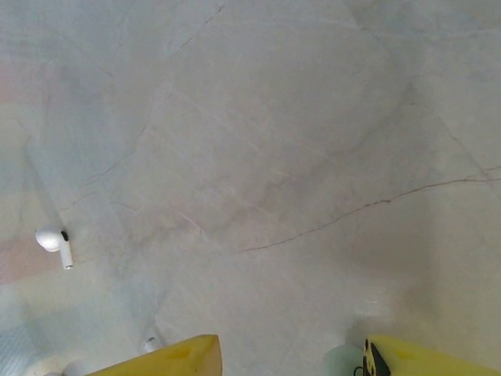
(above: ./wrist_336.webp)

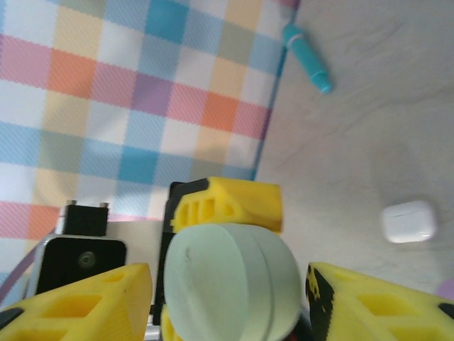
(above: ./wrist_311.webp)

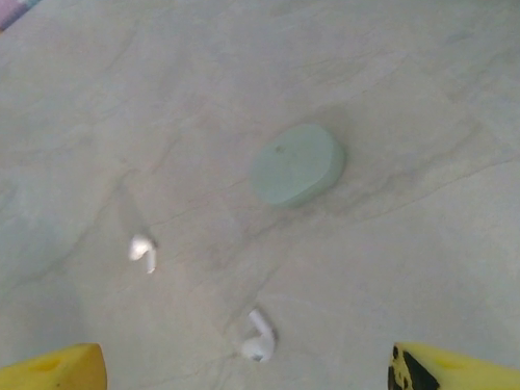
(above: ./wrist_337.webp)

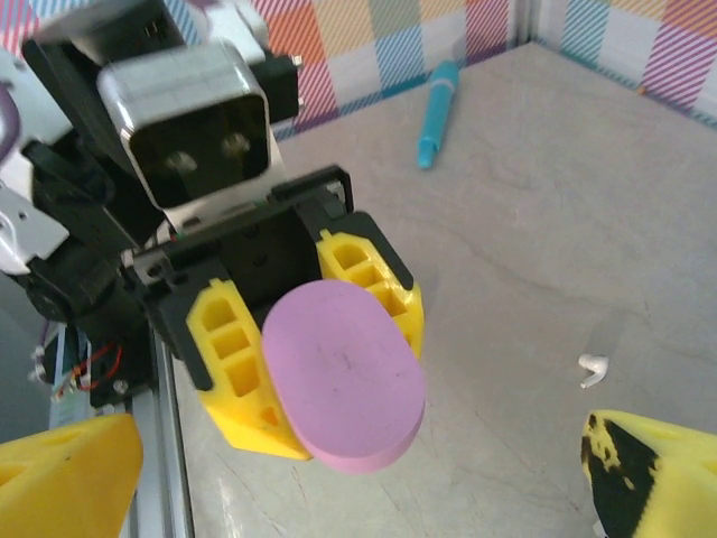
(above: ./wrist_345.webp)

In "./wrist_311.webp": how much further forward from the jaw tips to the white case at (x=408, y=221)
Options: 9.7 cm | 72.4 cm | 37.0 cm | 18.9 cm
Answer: 18.9 cm
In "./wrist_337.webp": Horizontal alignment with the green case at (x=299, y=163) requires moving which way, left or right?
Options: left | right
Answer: right
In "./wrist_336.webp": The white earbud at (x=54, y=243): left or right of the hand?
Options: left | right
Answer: left
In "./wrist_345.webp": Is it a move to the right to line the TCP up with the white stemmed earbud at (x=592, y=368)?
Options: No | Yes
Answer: Yes
